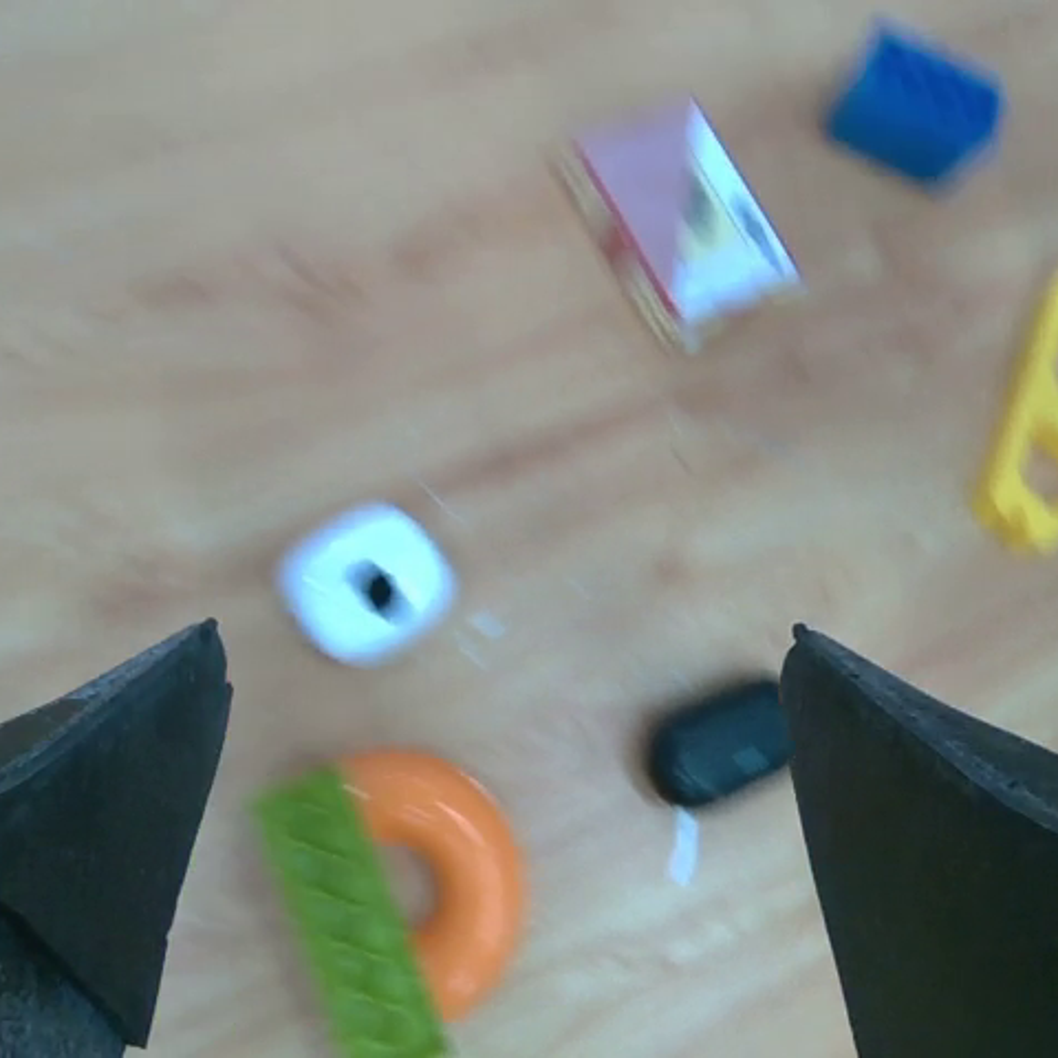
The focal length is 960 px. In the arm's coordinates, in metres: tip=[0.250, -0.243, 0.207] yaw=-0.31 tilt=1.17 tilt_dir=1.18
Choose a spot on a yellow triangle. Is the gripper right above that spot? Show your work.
Yellow triangle: pixel (1050, 424)
Where the gripper would land: (390, 733)
Offset right in the picture ≈ 0.279 m
Offset up in the picture ≈ 0.137 m
Picture right, in the arm's axes = (cos(yaw), sin(yaw)) = (cos(-0.31), sin(-0.31)) = (0.952, -0.305)
Picture up, in the arm's axes = (-sin(yaw), cos(yaw)) = (0.305, 0.952)
Move = offset right × picture right + offset up × picture up = 0.279 × (0.952, -0.305) + 0.137 × (0.305, 0.952) = (0.307, 0.045) m
Target = tip + move = (0.250, -0.243) + (0.307, 0.045) = (0.557, -0.198) m
Length of the move = √(0.307² + 0.045²) = 0.310 m
Lined up (within 0.02 m)? 0.310 ≥ 0.02, so no
